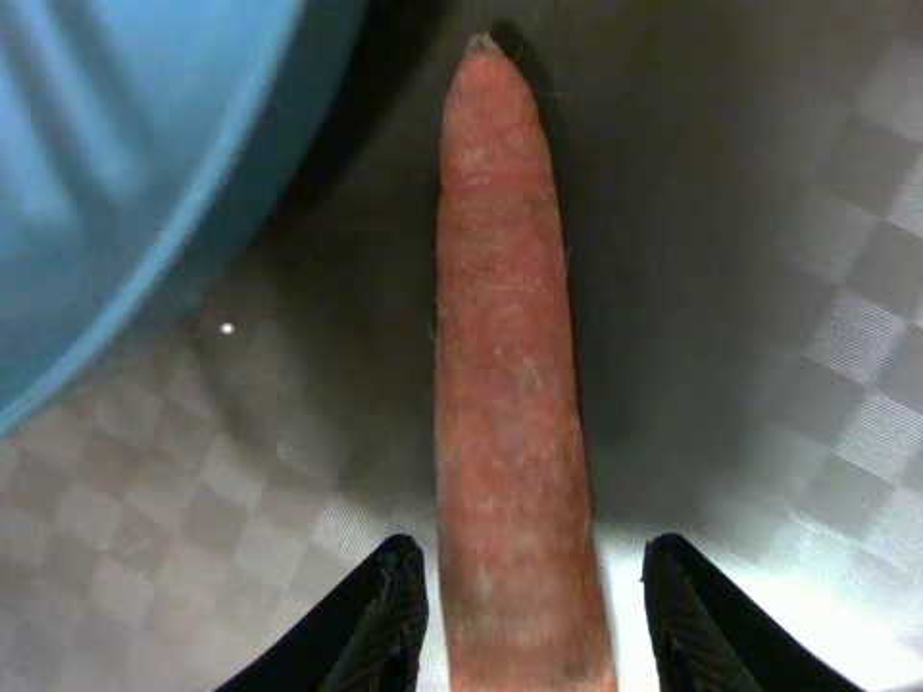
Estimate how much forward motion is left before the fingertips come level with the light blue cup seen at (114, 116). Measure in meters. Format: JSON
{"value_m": 0.047}

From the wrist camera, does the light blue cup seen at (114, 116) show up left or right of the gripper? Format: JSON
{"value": "left"}

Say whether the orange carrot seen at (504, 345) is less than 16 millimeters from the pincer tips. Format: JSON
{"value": false}

